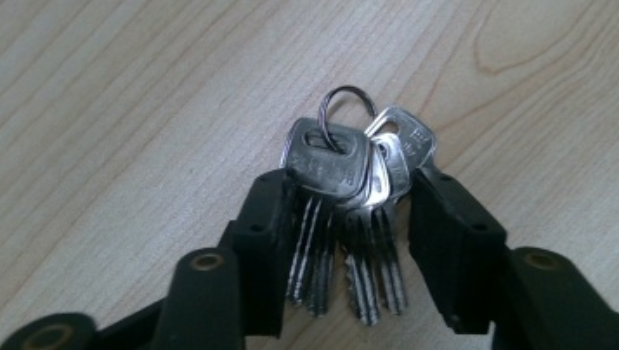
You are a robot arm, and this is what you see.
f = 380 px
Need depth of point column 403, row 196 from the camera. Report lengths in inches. 3.9in.
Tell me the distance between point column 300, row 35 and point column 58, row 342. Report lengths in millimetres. 95mm.
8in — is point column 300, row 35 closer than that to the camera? Yes.
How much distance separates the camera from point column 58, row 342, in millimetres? 54mm.
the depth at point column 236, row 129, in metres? 0.113m.
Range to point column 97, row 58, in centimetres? 11.5cm.
